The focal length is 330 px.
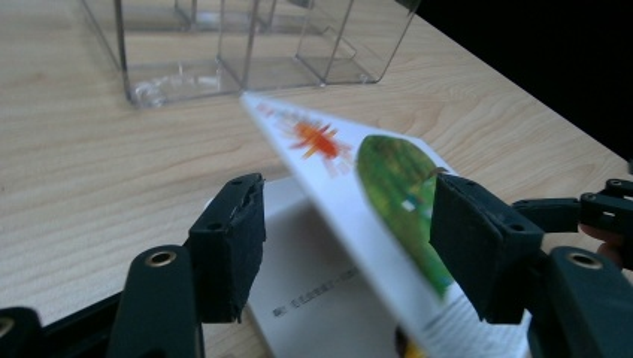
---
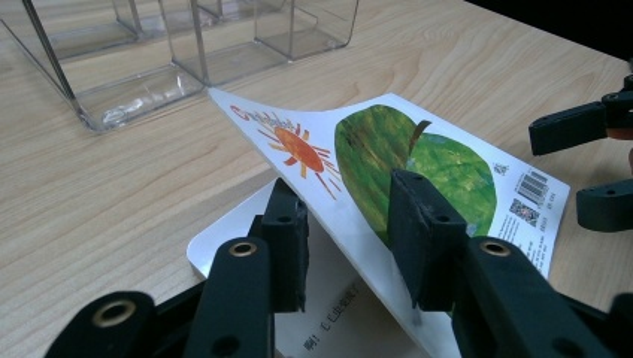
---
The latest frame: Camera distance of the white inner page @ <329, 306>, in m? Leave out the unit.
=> 0.143
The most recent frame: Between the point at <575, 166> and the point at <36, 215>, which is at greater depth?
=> point at <575, 166>
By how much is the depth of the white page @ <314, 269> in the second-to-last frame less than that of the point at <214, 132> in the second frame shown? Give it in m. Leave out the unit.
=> 0.040
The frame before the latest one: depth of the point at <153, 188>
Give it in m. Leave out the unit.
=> 0.174
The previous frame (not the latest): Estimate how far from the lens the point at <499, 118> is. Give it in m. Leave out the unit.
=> 0.381
